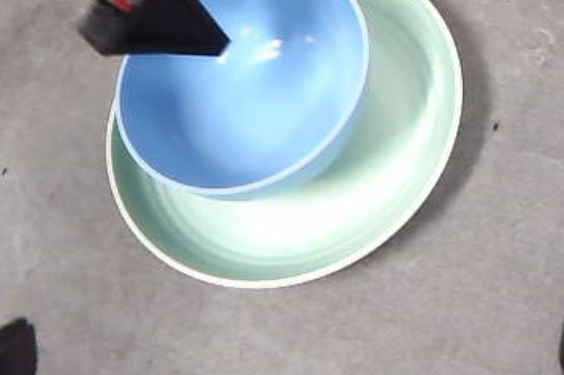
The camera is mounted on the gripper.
Prompt: The green plate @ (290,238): how far in front of the fingers, along the direction the hand points, in millimetres? Roughly is fine.
Response: 229

Prompt: Fingertips to the blue bowl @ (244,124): how far, in millimetres? Roughly is fine.
Response: 291

Prompt: distance left right from fingers to the green plate, in millimetres? Roughly is fine. Use signs: + is right.
Response: -4

